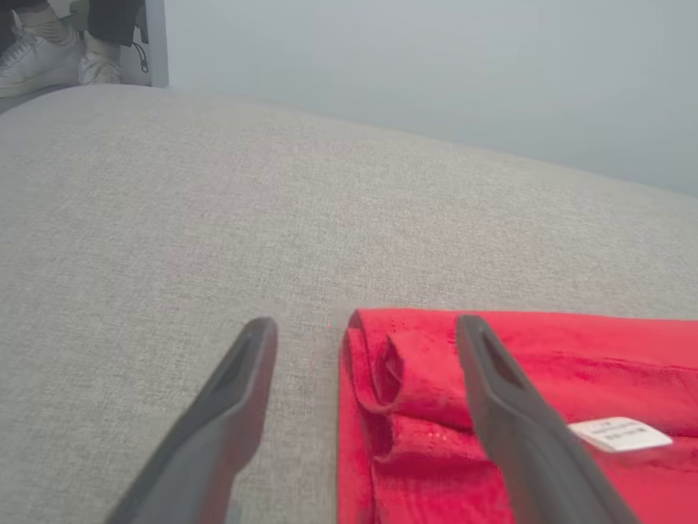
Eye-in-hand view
What depth would a depth sensor at the camera report for the spot at (315, 442)? Tell me briefly.

About 167 mm.

What's the camera depth reading for the spot at (72, 34)? Tell me briefly.

It's roughly 1320 mm from the lens.

Compare the spot at (312, 157) with the spot at (352, 463): which one is closer to the camera? Tell me briefly.

Closer: the spot at (352, 463)

Where along the depth axis is the spot at (235, 291), counting from the camera? Tell me briefly.

218 mm or so.

Camera distance of the spot at (579, 239)? Tell me briefly.

Depth: 304 mm.

The spot at (312, 157) and the spot at (59, 360): distance? Tell me briefly.

roughly 221 mm

